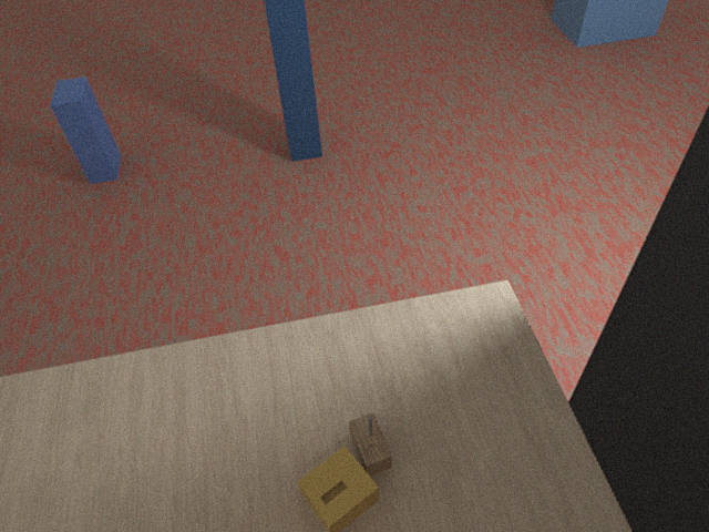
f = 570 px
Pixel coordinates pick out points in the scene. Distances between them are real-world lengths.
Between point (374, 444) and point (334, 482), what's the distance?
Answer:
0.07 m
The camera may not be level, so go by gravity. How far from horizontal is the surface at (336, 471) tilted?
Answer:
0°
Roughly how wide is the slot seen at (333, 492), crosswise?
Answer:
0.01 m
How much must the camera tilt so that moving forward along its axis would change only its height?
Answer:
41°
